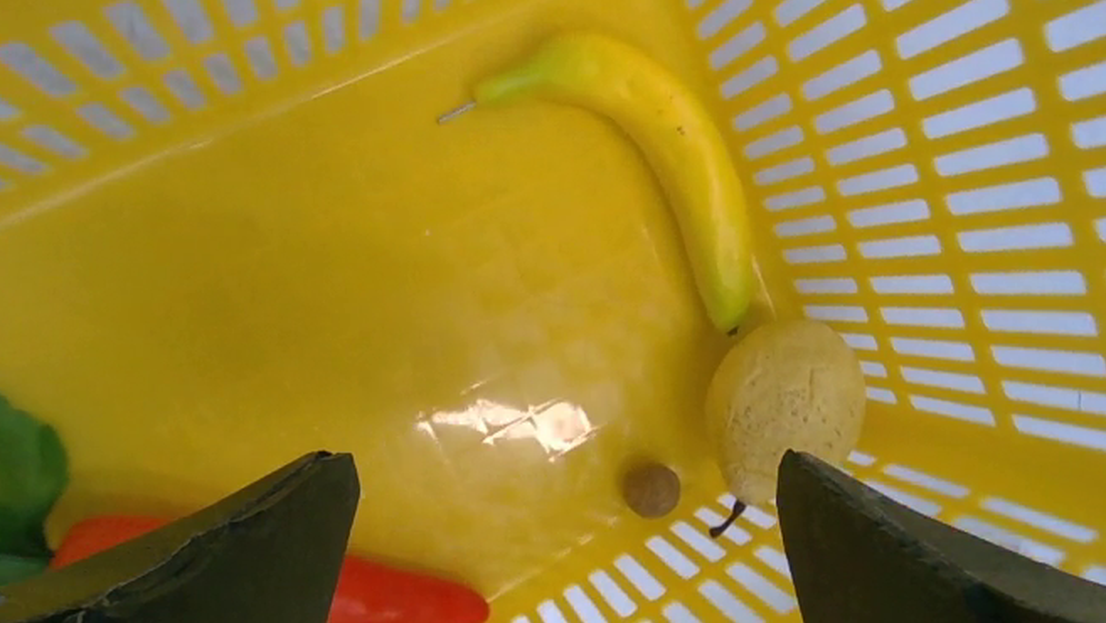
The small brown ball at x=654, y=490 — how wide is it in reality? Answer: 2.8 centimetres
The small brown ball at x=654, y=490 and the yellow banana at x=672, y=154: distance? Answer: 15.5 centimetres
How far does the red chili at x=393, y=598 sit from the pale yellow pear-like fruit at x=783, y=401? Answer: 18.8 centimetres
